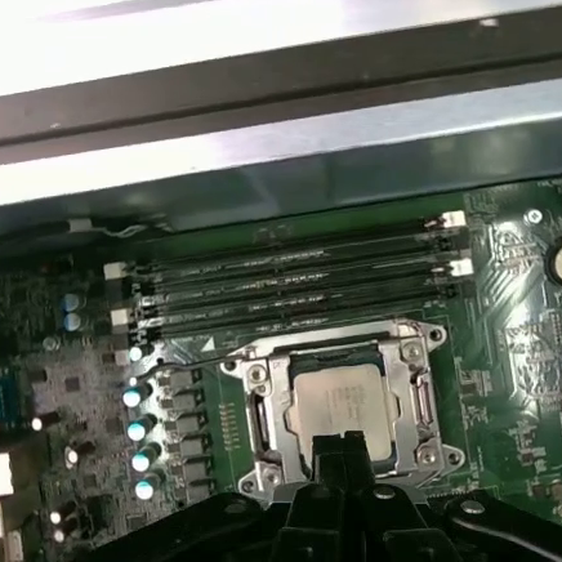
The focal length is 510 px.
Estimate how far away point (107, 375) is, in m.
0.235
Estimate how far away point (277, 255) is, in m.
0.233
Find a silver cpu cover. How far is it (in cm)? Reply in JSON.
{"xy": [348, 378], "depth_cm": 22.4}
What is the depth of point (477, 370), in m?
0.230
